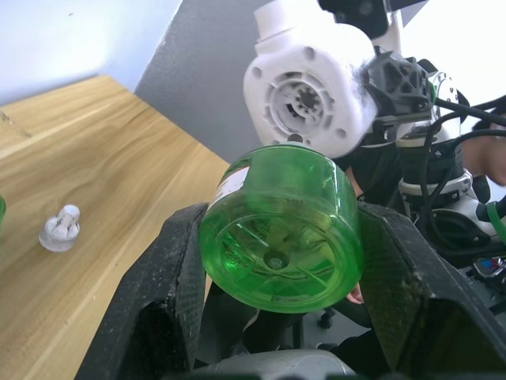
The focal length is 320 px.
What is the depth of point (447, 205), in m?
0.29
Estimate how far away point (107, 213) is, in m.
0.32
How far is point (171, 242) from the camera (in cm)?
7.3
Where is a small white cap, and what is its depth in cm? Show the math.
Location: (61, 229)
Opposite edges: (51, 251), (73, 205)
Size in pixels = sqrt((73 - 51)**2 + (251 - 205)**2) = 51 px
Actual size ~ 4.4 cm
Depth = focal length * actual size / size in pixels = 320 * 4.4 / 51 = 27.6 cm
